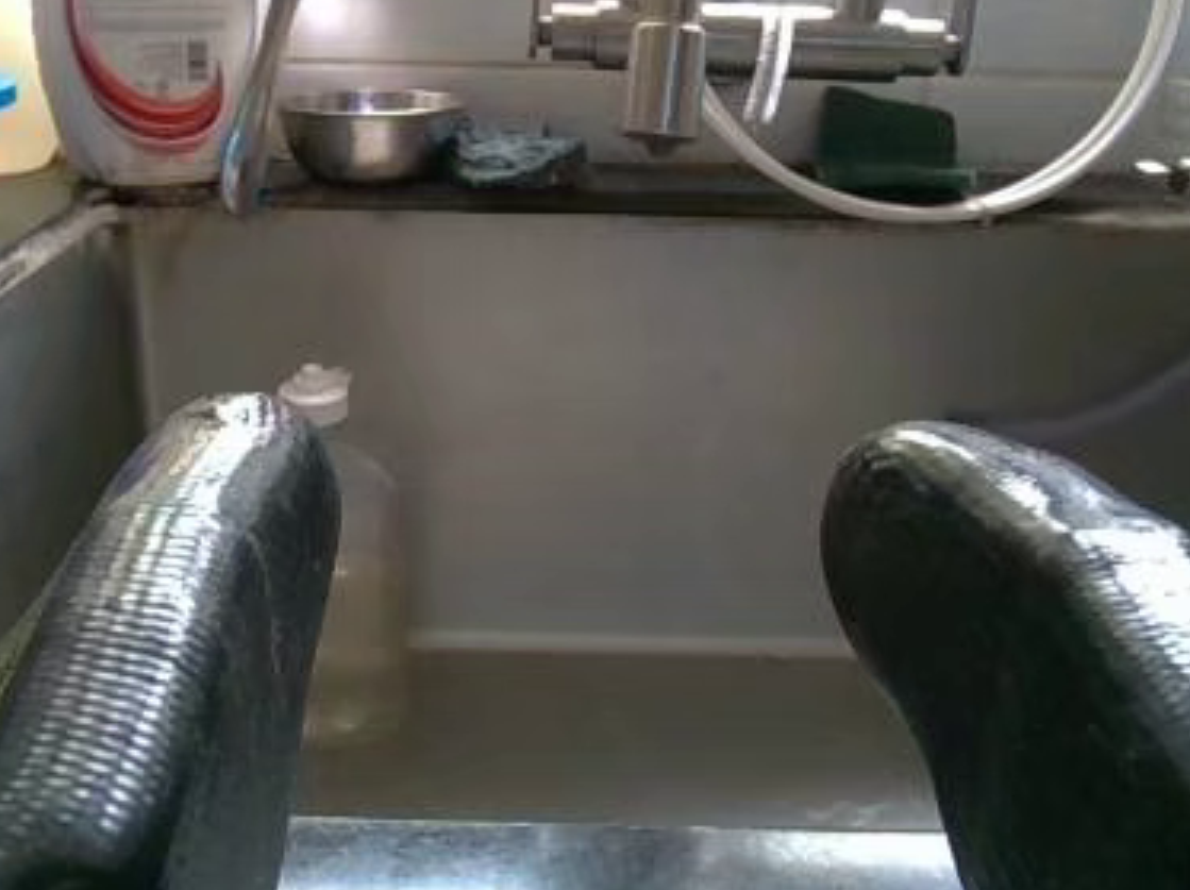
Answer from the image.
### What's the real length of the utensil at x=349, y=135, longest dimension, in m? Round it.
Roughly 0.07 meters

